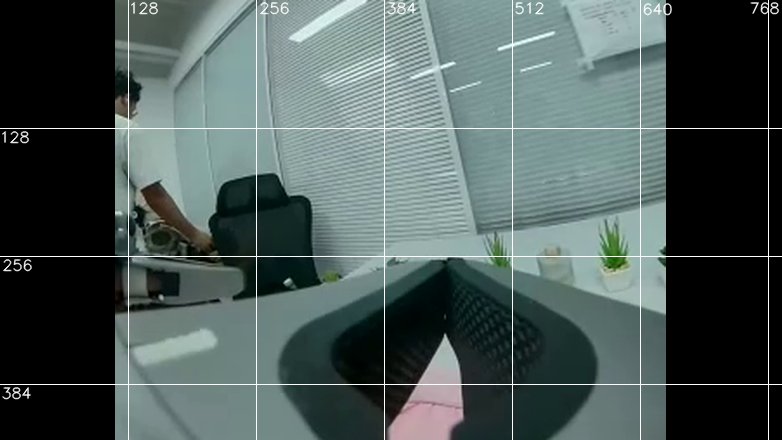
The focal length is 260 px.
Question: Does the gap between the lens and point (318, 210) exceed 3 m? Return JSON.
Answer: {"result": false}

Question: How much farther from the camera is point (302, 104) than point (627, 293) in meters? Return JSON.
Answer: {"result_m": 0.965}

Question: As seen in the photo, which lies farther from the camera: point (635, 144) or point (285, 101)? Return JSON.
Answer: {"result": "point (285, 101)"}

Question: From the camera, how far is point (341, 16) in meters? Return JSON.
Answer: {"result_m": 1.040}

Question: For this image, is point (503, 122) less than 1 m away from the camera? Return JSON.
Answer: {"result": true}

